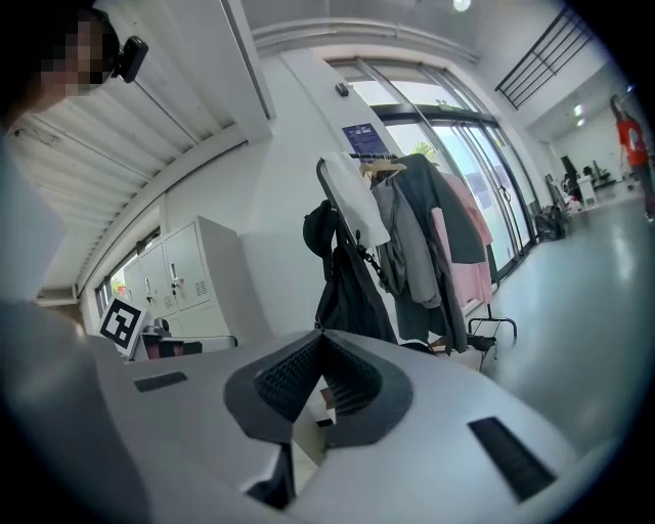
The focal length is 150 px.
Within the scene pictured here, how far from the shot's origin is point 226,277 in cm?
77.9

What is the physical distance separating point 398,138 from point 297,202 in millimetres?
1505

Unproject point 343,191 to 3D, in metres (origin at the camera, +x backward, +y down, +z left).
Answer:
(-0.573, -0.261, -0.067)

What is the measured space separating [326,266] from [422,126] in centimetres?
242.6

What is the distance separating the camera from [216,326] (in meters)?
0.636

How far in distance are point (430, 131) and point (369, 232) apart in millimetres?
2161

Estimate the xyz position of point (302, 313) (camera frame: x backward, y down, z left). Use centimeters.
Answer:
(-109.1, 40.3, 17.3)

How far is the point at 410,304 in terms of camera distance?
671 millimetres

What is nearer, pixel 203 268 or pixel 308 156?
pixel 203 268

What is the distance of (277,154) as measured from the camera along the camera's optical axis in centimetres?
115.9

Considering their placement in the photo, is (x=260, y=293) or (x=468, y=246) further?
(x=260, y=293)

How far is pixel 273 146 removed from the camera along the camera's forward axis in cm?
116.4

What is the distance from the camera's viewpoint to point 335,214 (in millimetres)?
497

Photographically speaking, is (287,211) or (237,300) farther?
(287,211)

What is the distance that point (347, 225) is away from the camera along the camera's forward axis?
56.9cm

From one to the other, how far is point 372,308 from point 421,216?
0.418 m

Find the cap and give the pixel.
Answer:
[318, 227]

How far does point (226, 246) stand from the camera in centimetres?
89.1
